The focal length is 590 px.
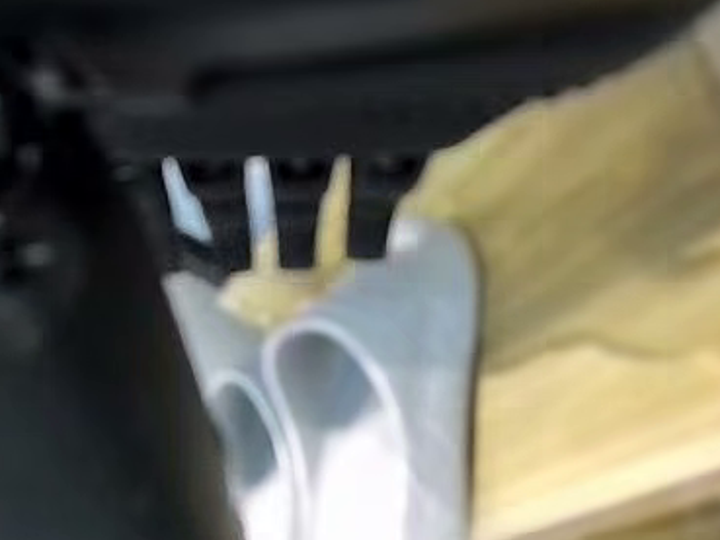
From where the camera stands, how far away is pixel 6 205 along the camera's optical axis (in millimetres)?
53

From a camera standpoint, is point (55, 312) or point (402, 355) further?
point (402, 355)

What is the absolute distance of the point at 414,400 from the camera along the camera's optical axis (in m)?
0.238

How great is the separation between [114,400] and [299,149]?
0.035 meters

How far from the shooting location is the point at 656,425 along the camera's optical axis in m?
0.200

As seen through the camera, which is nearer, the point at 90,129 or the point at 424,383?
the point at 90,129

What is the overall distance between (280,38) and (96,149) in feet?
0.078

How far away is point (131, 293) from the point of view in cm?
6.3

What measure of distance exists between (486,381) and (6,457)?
0.221 metres

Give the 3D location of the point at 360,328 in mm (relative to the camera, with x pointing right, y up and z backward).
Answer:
(0, -23, -242)

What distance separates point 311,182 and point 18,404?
0.083 meters

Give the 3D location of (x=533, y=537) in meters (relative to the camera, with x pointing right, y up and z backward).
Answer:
(0.063, -0.097, -0.226)

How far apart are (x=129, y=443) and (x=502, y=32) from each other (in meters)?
0.056

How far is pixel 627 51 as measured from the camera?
0.058 meters

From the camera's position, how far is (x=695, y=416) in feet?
0.635

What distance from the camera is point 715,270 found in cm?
20.7

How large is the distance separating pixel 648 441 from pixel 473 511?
0.249ft

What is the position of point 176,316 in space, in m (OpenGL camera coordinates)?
(-0.023, -0.006, -0.072)

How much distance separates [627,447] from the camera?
20.4cm

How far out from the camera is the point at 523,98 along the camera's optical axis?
0.063 metres
